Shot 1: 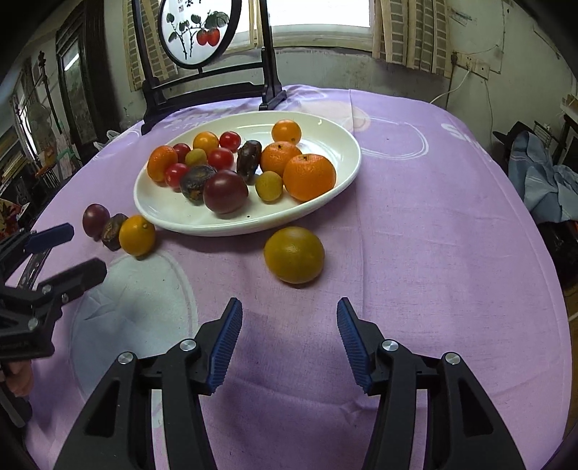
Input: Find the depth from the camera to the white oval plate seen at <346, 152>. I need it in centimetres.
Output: 22.4 centimetres
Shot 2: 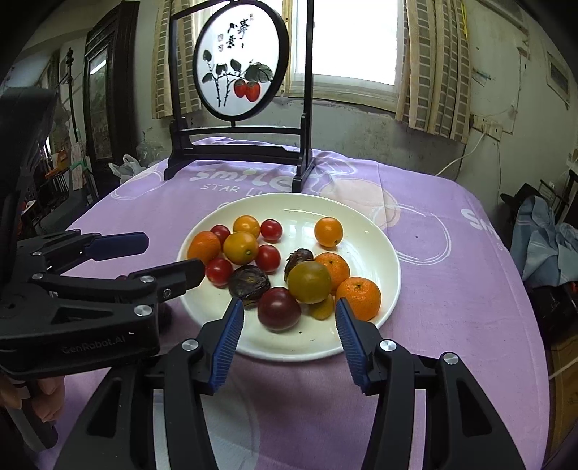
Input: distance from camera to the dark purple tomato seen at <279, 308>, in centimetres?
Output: 18.3 centimetres
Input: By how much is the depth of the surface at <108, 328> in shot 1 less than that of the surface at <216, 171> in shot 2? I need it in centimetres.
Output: 35.2 centimetres
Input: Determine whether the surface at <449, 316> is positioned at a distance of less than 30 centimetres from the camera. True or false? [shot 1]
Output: true
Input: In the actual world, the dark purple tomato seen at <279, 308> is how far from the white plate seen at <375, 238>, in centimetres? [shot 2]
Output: 16.7 centimetres
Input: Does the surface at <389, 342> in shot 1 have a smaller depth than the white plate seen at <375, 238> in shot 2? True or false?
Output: true
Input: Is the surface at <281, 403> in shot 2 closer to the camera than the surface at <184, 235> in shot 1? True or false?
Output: true
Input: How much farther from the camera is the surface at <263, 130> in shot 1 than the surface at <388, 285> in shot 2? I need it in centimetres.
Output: 7.3 centimetres
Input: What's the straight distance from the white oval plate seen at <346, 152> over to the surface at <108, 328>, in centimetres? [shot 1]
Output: 29.2 centimetres
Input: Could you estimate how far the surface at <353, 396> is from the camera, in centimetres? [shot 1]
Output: 10.3 centimetres
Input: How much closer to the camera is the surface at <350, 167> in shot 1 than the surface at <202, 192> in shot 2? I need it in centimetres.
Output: 20.2 centimetres
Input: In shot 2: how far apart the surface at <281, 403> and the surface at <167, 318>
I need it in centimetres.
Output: 14.4 centimetres
